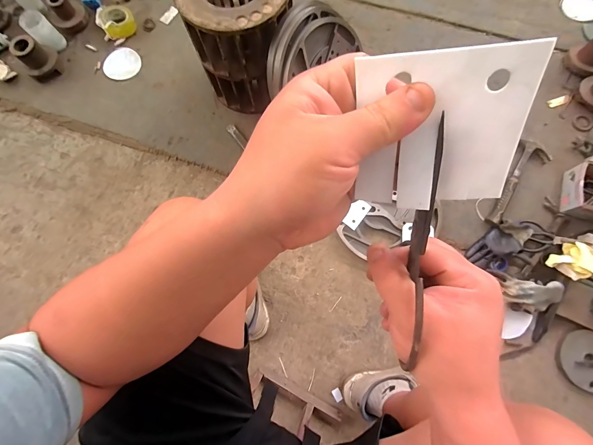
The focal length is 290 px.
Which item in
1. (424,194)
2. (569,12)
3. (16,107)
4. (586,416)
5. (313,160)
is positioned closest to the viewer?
(313,160)

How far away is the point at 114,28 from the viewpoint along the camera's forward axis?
3.501 feet

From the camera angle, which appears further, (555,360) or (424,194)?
(555,360)

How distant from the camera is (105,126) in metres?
1.015

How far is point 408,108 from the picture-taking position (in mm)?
152

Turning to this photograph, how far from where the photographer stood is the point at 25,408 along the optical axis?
199mm

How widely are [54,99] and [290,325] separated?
3.710 feet

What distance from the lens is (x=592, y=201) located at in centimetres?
95.4

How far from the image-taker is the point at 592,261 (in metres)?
0.805

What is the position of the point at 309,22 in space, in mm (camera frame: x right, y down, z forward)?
(35, -524, 758)

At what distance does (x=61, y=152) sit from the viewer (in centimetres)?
100.1

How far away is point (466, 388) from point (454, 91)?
190 mm

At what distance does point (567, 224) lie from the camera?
36.08 inches

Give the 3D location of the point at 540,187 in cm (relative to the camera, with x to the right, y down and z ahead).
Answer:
(81.6, -11.6, 96.6)

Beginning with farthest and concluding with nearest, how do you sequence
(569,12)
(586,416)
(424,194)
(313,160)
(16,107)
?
(569,12)
(16,107)
(586,416)
(424,194)
(313,160)

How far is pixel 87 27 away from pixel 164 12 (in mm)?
290

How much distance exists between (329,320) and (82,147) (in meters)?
1.006

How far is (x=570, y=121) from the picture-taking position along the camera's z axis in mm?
1041

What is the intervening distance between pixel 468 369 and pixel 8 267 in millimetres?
1252

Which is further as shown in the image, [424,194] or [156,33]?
[156,33]

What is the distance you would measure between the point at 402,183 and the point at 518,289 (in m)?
0.912

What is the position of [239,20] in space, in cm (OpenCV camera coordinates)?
(-13.7, -49.0, 70.1)

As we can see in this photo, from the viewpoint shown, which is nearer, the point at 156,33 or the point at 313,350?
the point at 313,350
